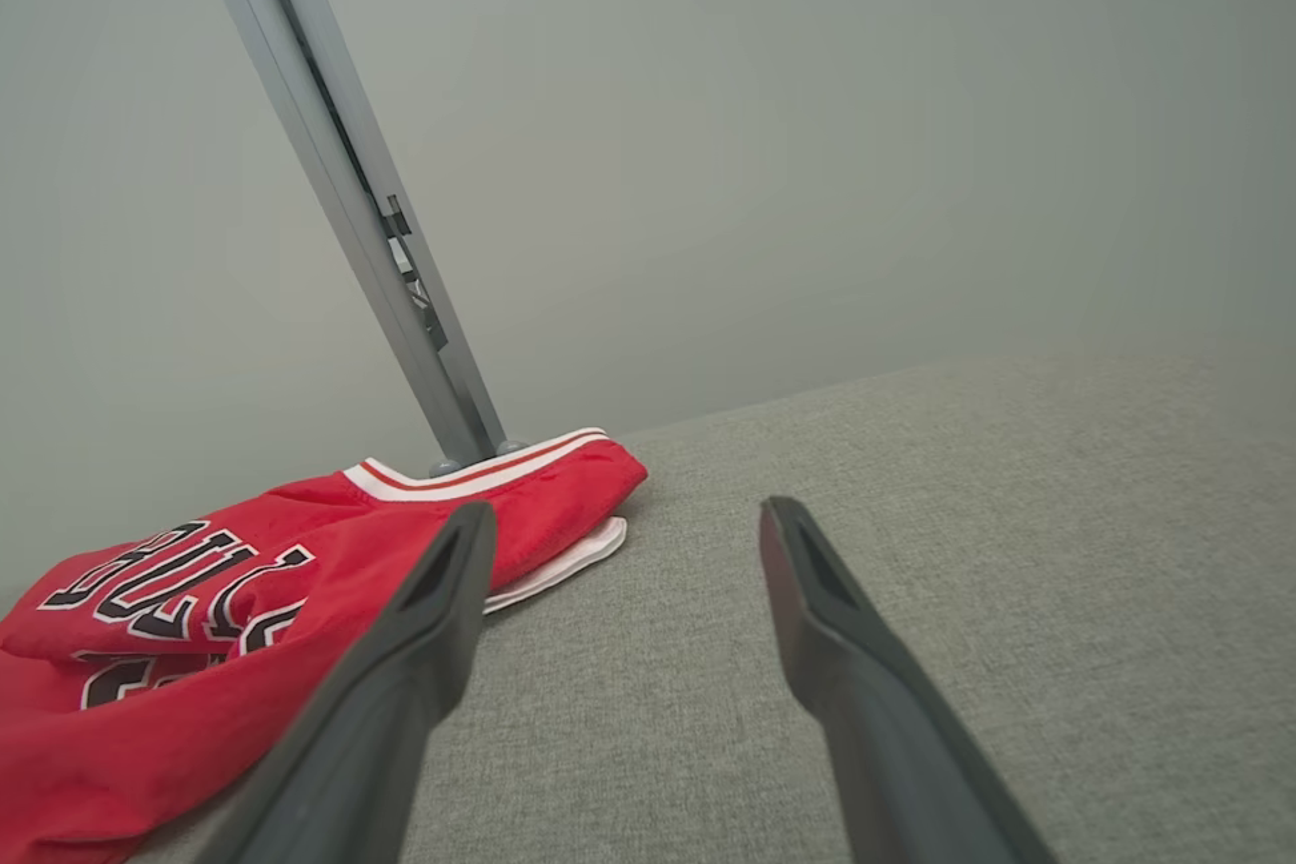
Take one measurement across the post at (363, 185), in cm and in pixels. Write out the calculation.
True size ≈ 7.3 cm
Edges: (320, 204), (397, 172)
Apparent size = sqrt((397 - 320)^2 + (204 - 172)^2) = 83 px
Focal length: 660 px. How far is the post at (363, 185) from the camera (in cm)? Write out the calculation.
Distance = focal length * true size / apparent size = 660 * 7.3 / 83 = 58.0 cm
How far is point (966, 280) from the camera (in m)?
0.581
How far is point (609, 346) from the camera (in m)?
0.632
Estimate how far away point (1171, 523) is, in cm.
21.4
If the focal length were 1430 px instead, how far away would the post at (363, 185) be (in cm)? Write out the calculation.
Distance = focal length * true size / apparent size = 1430 * 7.3 / 83 = 125.8 cm
